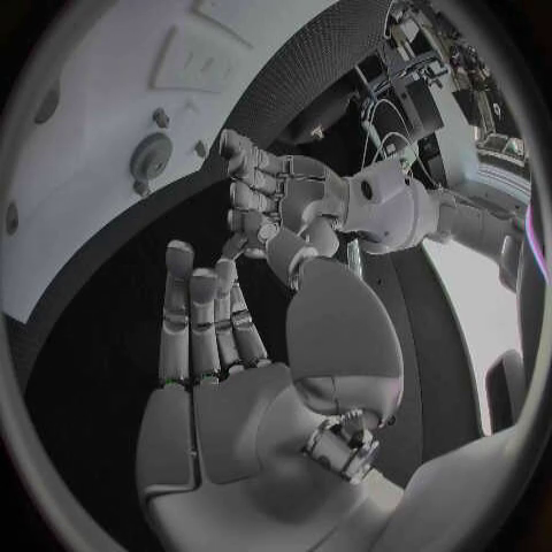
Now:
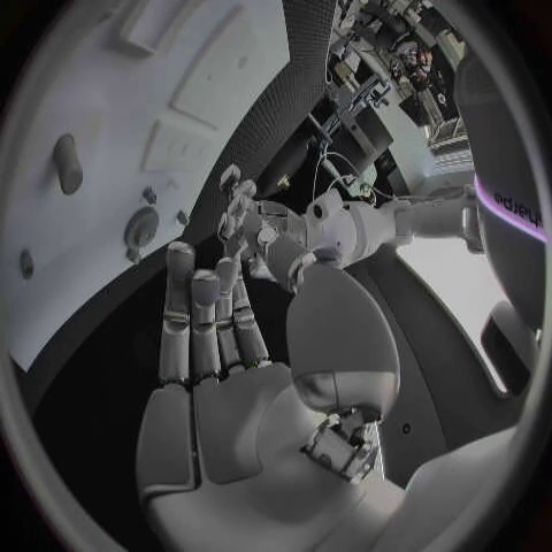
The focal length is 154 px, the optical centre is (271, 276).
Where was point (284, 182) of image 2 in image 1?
[318, 133]
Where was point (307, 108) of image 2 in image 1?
[356, 59]
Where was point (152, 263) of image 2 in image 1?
[163, 199]
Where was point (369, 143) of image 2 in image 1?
[418, 118]
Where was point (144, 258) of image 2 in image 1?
[153, 192]
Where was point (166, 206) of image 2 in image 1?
[181, 133]
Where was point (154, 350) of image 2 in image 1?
[164, 285]
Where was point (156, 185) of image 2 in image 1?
[171, 107]
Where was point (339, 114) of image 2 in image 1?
[390, 77]
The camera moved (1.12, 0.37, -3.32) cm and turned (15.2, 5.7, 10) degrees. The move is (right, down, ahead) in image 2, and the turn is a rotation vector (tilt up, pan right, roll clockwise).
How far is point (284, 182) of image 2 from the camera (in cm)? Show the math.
In image 1: (318, 133)
Lens distortion: too large to triangulate
Depth by eye ≈ 136.7 cm
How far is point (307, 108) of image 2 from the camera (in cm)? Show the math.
In image 1: (356, 59)
Lens distortion: too large to triangulate
Depth by eye ≈ 40.3 cm
